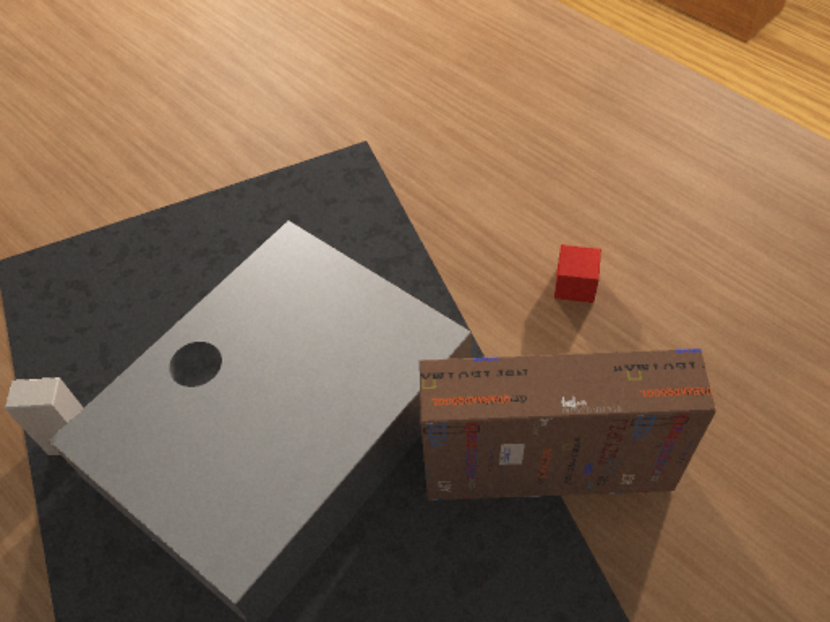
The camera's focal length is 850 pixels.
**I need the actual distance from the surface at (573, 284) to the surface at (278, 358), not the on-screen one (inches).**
7 in.

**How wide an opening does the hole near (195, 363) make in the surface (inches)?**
1 in.

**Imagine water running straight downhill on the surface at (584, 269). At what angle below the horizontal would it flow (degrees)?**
2°.

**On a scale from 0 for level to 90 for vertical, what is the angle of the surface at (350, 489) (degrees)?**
90°.

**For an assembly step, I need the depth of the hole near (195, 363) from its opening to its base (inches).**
1 in.

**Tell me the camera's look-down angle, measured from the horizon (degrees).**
56°.

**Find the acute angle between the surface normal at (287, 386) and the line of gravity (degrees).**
0°.

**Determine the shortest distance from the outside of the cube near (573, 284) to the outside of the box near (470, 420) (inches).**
4 in.

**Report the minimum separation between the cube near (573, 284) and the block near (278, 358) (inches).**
3 in.

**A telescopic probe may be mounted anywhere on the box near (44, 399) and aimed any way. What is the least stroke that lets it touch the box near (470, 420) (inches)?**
7 in.

